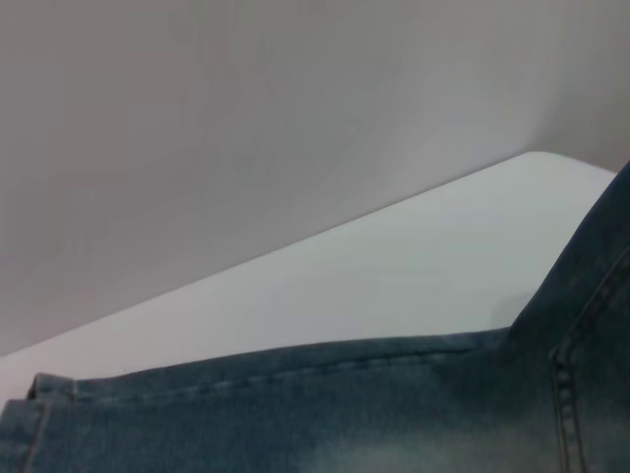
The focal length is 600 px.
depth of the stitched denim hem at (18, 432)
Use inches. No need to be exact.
About 11 in
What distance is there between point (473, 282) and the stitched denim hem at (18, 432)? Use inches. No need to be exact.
About 11 in
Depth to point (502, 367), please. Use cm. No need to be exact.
About 33 cm
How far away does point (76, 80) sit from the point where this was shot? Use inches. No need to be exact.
About 11 in
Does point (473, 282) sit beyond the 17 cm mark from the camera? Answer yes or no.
Yes
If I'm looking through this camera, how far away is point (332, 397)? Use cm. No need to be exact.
About 30 cm
